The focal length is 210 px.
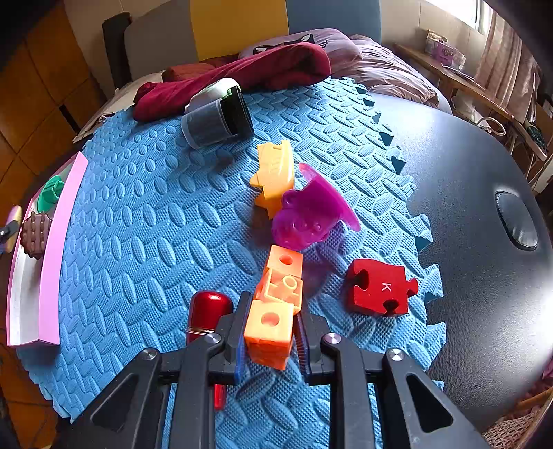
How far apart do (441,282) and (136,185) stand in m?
0.30

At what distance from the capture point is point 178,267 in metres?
0.15

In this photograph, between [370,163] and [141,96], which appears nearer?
[370,163]

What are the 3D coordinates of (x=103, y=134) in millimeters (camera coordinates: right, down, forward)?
(-343, -218, 291)

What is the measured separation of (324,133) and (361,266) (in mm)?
155

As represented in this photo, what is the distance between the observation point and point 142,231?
0.540 feet

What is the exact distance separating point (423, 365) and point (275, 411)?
0.10 metres

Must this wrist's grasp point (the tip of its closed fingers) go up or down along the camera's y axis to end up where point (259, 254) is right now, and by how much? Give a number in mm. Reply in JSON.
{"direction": "up", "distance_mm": 28}

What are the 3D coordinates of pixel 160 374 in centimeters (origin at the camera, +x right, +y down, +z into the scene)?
(-4.2, 5.0, 6.0)

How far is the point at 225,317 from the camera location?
0.311 feet

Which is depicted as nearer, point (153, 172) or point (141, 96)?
point (153, 172)

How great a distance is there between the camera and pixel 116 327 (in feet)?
0.42

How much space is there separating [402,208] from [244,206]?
132 millimetres

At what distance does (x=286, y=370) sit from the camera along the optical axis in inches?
4.35

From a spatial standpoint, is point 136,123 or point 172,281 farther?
point 136,123

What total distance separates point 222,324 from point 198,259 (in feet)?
0.23

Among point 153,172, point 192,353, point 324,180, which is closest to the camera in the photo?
point 192,353

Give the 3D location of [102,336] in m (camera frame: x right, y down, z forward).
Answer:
(-0.142, 0.081, 0.123)

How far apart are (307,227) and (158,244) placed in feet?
0.39

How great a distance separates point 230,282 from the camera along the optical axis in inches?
5.45

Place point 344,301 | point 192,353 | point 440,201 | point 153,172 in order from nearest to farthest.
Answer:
point 192,353 < point 344,301 < point 440,201 < point 153,172

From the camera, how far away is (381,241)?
0.14 meters

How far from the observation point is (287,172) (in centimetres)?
14.0

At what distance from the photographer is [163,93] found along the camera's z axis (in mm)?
239

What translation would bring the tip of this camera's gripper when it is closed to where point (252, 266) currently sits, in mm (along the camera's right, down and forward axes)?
(-14, -19, 13)

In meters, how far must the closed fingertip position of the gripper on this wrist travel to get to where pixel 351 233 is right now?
0.07

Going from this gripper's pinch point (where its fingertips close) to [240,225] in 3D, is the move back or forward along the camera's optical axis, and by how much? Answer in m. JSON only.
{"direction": "forward", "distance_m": 0.028}
